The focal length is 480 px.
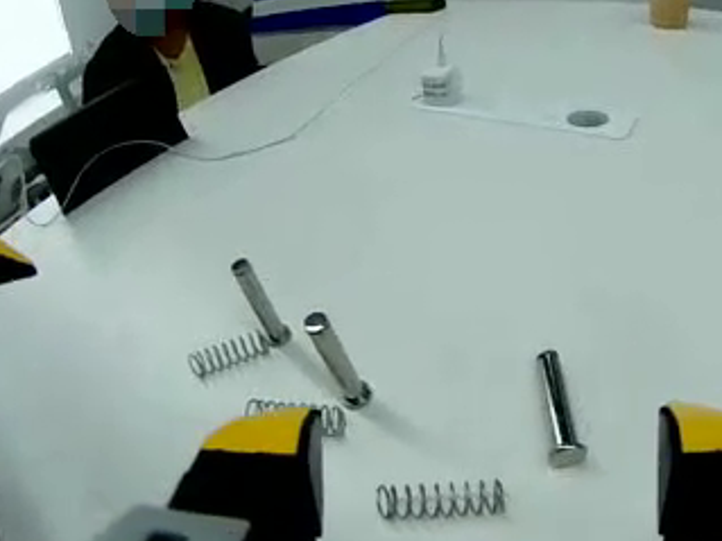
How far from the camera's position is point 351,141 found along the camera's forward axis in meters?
0.489

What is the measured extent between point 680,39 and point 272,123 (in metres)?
0.605

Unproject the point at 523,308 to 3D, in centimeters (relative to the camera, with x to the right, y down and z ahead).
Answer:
(8.9, 2.3, 25.4)

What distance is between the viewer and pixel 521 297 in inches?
10.28

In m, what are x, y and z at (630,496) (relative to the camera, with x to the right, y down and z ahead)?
(0.100, 0.098, 0.156)

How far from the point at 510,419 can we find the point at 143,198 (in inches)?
19.59

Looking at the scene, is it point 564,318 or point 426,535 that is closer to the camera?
point 426,535

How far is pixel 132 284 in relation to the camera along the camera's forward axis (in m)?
0.395

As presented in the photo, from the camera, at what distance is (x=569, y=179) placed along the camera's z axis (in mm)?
333

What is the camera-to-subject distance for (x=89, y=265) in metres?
0.448

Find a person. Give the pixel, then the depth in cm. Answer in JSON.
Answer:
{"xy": [150, 28], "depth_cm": 77.7}

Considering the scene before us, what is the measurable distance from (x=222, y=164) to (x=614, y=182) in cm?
42.8

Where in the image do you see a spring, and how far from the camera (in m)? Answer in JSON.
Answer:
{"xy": [442, 499], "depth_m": 0.188}

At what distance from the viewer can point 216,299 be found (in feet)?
1.128

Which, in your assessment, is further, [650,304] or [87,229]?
[87,229]

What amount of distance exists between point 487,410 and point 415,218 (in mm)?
175

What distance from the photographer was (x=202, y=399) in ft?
0.890

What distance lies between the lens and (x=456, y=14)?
904mm

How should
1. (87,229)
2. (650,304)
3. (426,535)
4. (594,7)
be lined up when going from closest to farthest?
1. (426,535)
2. (650,304)
3. (87,229)
4. (594,7)
